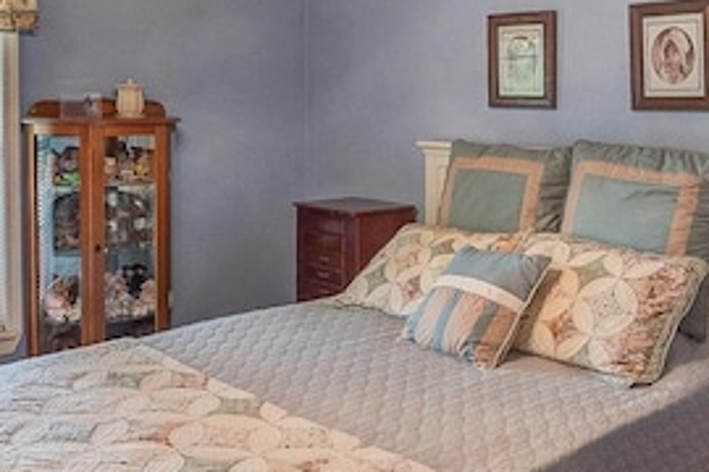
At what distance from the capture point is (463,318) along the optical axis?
287 cm

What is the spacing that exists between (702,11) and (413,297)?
1285 mm

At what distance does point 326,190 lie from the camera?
15.8ft

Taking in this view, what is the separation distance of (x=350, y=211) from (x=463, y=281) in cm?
123

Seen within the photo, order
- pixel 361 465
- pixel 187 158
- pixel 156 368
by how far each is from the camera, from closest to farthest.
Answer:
1. pixel 361 465
2. pixel 156 368
3. pixel 187 158

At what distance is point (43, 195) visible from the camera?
394 cm

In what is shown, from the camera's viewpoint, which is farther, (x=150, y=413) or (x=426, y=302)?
(x=426, y=302)

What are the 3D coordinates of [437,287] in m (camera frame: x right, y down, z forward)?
(0.25, 0.16, 3.03)

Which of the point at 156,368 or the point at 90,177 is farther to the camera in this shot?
the point at 90,177

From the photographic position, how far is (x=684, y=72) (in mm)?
3252

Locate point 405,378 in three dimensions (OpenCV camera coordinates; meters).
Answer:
(0.14, 0.39, 2.69)

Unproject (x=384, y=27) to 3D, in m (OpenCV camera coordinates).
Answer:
(0.14, -0.89, 4.43)

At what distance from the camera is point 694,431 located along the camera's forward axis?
2.56 m

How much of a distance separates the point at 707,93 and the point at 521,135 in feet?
2.66

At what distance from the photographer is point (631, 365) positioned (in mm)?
2628

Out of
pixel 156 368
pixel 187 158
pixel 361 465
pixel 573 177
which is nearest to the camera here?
pixel 361 465

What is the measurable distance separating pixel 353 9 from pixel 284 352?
212cm

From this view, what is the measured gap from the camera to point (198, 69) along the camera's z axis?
4.49m

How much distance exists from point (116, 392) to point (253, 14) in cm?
254

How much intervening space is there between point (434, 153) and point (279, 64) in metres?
1.05

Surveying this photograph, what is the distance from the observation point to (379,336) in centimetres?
312

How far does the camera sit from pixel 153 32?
4.33m
